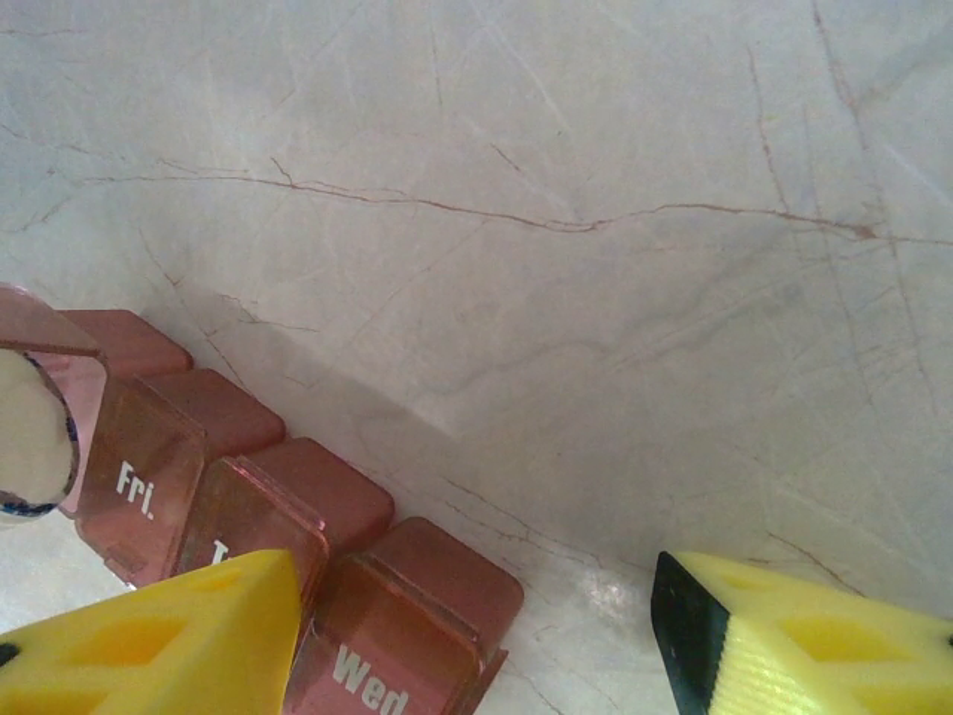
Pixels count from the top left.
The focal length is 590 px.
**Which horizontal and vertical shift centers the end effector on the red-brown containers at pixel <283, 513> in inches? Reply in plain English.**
Go 1.3 inches left and 0.3 inches up.

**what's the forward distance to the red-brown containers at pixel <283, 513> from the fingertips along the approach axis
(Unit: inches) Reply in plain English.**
About 0.3 inches, forward only.

